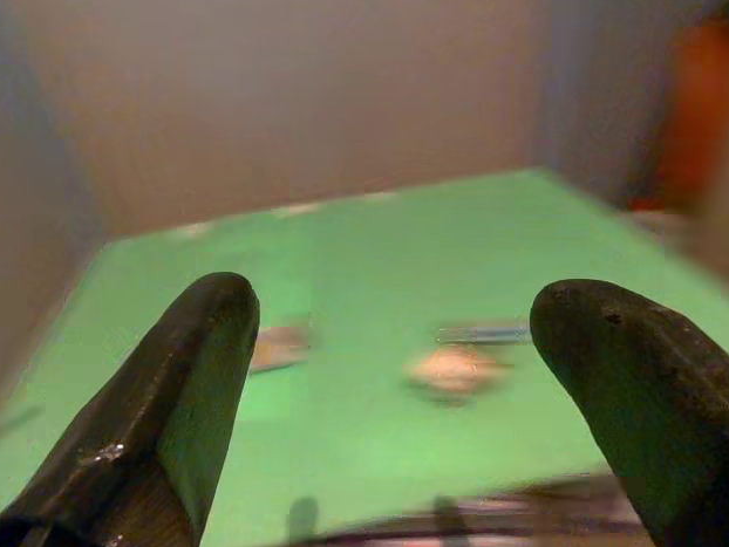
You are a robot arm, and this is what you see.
1. is the camera less than 10 cm away from the point at (x=659, y=496)
(Y/N)
Y
2. is the camera less than 70 cm away from the keys at (x=455, y=368)
(Y/N)
Y
3. is the camera less than 20 cm away from the point at (x=435, y=354)
(Y/N)
N
4. is the camera less than 39 cm away from the point at (x=461, y=21)
(Y/N)
N
